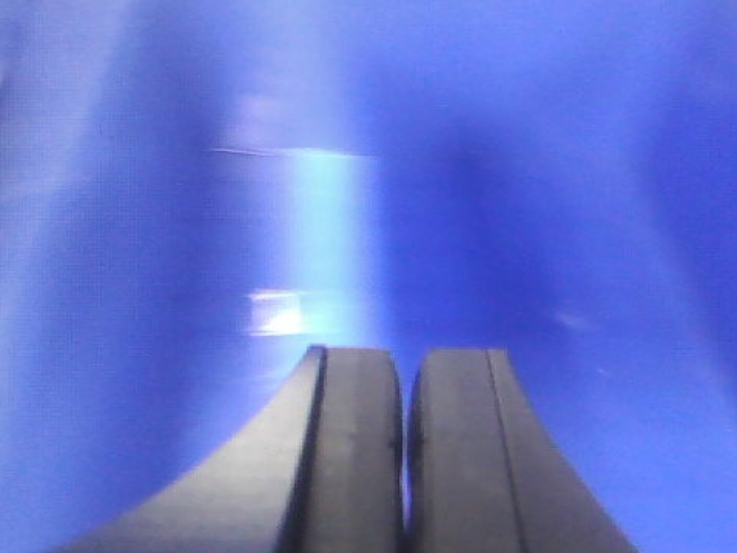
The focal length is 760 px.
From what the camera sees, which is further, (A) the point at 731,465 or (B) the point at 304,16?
(B) the point at 304,16

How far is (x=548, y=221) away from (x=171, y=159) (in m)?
0.244

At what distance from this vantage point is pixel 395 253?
1.548 feet

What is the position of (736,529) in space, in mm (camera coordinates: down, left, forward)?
(119, -173, 366)

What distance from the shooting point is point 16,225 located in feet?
0.827

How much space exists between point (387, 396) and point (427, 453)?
0.014 meters

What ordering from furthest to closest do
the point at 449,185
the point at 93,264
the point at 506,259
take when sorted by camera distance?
the point at 449,185 > the point at 506,259 > the point at 93,264

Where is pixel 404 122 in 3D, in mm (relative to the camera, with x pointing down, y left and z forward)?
(-101, -24, 493)

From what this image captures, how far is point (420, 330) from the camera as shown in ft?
1.427

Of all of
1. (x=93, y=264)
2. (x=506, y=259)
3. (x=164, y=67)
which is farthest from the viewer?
(x=506, y=259)

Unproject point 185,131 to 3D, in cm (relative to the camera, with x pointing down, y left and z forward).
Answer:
(-8.0, 10.0, 41.5)

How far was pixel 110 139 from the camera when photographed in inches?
12.16

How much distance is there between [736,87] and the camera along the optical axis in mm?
419

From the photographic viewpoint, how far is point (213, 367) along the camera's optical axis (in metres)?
0.412

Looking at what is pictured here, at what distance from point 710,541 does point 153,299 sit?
28.3cm

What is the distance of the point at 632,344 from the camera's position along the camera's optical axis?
0.434m

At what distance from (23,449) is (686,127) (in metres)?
0.414

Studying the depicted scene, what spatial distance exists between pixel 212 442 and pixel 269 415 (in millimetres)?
299

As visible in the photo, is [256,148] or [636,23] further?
[256,148]

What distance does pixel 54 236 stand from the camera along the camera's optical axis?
25.6 cm

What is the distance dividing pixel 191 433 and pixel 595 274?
25.5 centimetres

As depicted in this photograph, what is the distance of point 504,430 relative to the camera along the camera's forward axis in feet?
0.314

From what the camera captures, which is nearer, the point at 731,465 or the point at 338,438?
the point at 338,438
